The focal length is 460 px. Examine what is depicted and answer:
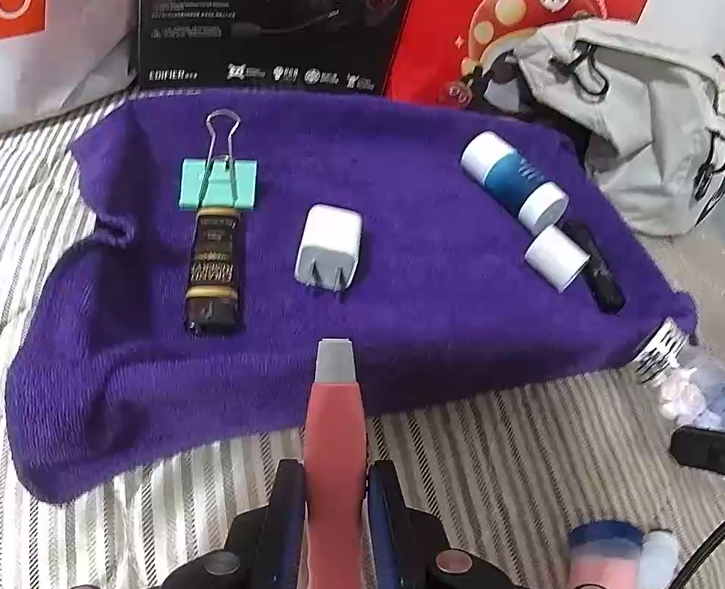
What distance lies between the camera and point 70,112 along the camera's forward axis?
0.29m

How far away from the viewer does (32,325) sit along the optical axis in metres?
0.14

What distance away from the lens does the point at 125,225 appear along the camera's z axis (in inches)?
6.89

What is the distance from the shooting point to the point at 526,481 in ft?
0.61

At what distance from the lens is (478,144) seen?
0.31 m

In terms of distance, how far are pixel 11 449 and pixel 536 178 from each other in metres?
0.32

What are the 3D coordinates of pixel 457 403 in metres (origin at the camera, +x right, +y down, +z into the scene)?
(0.044, 0.049, 0.203)

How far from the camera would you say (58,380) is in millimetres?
121

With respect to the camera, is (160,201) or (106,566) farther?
(160,201)

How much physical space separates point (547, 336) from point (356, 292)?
94 millimetres

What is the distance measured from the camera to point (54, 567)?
0.12 m

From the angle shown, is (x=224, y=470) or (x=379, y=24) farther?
(x=379, y=24)

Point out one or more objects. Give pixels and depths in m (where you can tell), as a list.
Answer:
- small white roll (556, 258): 0.258 m
- purple towel (417, 317): 0.226 m
- black case (594, 264)
- blue-and-white cylinder (515, 181): 0.292 m
- dark slim tube (215, 275): 0.200 m
- teal binder clip (220, 183): 0.240 m

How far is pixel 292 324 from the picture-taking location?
0.672 feet

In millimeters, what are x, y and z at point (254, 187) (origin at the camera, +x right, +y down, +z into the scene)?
(-59, -60, 246)

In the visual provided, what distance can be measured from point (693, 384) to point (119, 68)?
0.42 metres

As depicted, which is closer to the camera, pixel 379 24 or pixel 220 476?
pixel 220 476

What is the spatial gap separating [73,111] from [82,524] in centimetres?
31.5
